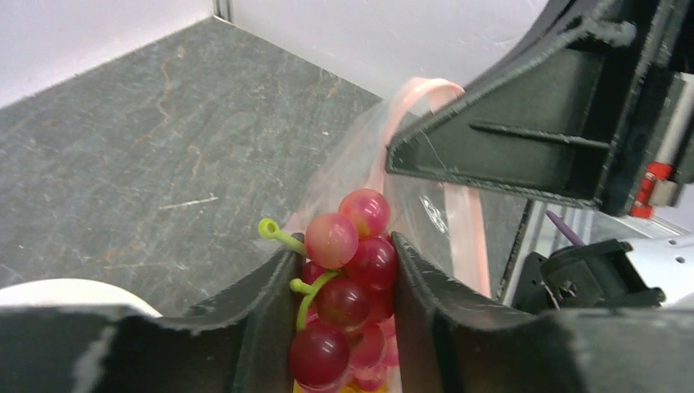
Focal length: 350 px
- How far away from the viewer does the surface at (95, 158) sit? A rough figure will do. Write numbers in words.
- forty-seven centimetres
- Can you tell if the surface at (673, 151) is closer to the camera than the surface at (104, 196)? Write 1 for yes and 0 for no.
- 1
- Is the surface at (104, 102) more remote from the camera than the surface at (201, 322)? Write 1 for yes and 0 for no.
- 1
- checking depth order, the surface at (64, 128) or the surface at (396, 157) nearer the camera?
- the surface at (396, 157)
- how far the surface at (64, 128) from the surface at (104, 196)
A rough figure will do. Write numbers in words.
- fourteen centimetres
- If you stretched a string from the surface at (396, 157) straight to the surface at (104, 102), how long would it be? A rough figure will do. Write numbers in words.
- fifty-seven centimetres
